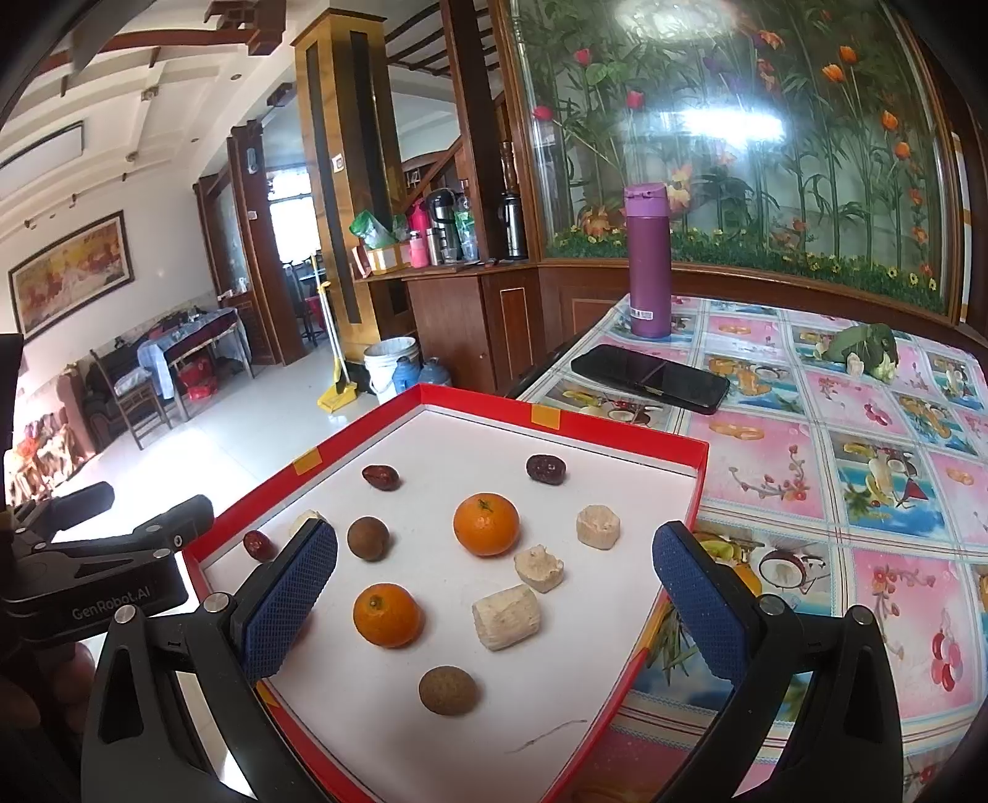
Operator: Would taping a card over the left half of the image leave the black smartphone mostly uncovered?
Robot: yes
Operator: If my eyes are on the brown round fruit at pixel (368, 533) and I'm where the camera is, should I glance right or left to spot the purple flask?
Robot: right
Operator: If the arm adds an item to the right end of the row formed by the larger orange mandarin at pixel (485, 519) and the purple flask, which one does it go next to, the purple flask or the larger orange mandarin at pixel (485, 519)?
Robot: the purple flask
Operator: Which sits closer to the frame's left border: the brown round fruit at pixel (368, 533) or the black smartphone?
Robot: the brown round fruit
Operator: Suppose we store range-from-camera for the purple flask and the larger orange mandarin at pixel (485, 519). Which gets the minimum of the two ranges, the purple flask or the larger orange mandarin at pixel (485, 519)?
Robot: the larger orange mandarin
